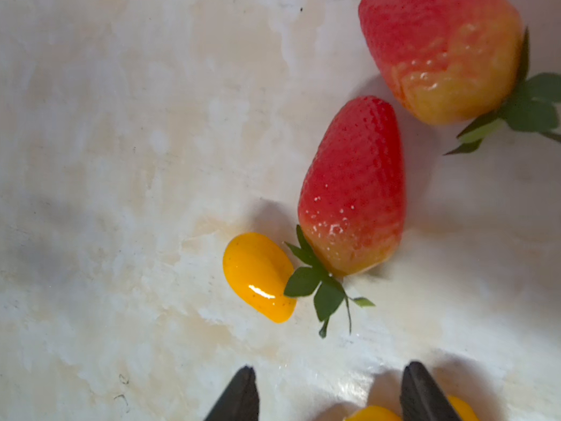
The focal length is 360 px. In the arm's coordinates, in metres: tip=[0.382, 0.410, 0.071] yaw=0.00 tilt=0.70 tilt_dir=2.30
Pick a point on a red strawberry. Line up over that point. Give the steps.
Red strawberry: pixel (351, 208)
Going straight down, the gripper lands at: (400, 326)
Error right in the image ≈ -0.007 m
Error up in the image ≈ 0.044 m
Image right, in the arm's axes = (cos(yaw), sin(yaw)) = (cos(0.00), sin(0.00)) = (1.000, 0.000)
Image up, in the arm's axes = (-sin(yaw), cos(yaw)) = (0.000, 1.000)
Move = error right × image right + error up × image up = -0.007 × (1.000, 0.000) + 0.044 × (0.000, 1.000) = (-0.007, 0.044) m
Target = tip + move = (0.382, 0.410) + (-0.007, 0.044) = (0.375, 0.454) m
Length of the move = √((-0.007)² + 0.044²) = 0.045 m
Lined up already (within 0.02 m)? 0.045 ≥ 0.02, so no
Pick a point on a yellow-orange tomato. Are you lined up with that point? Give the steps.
Yellow-orange tomato: pixel (255, 262)
Going straight down, the gripper lands at: (400, 326)
Error right in the image ≈ -0.055 m
Error up in the image ≈ 0.022 m
Image right, in the arm's axes = (cos(yaw), sin(yaw)) = (cos(0.00), sin(0.00)) = (1.000, 0.000)
Image up, in the arm's axes = (-sin(yaw), cos(yaw)) = (0.000, 1.000)
Move = error right × image right + error up × image up = -0.055 × (1.000, 0.000) + 0.022 × (0.000, 1.000) = (-0.055, 0.022) m
Target = tip + move = (0.382, 0.410) + (-0.055, 0.022) = (0.327, 0.432) m
Length of the move = √((-0.055)² + 0.022²) = 0.059 m
Lined up (within 0.02 m)? 0.059 ≥ 0.02, so no
